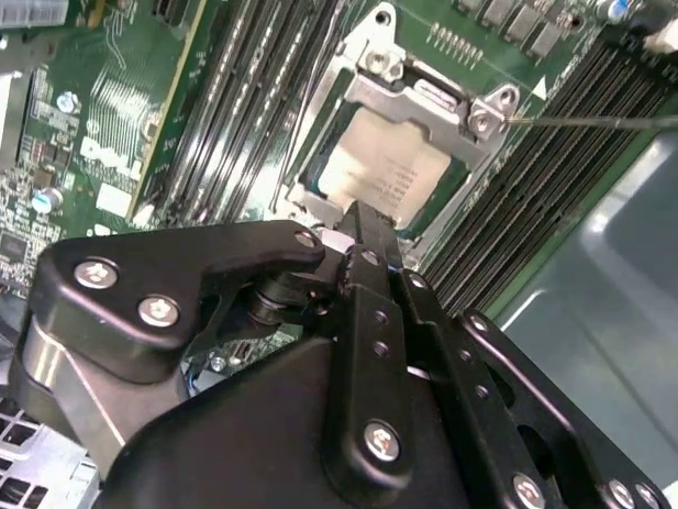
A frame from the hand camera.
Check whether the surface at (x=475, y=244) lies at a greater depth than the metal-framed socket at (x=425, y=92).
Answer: Yes.
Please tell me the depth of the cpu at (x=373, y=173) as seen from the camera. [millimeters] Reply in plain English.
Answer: The depth of the cpu at (x=373, y=173) is 176 millimeters.
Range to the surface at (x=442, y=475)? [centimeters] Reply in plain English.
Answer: The camera is separated from the surface at (x=442, y=475) by 7.1 centimeters.
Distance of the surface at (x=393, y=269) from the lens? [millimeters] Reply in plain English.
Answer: The estimated depth of the surface at (x=393, y=269) from the camera is 134 millimeters.
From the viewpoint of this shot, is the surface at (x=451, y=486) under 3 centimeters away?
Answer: No.
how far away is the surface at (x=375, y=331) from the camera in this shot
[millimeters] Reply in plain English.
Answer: The z-distance from the camera to the surface at (x=375, y=331) is 88 millimeters.
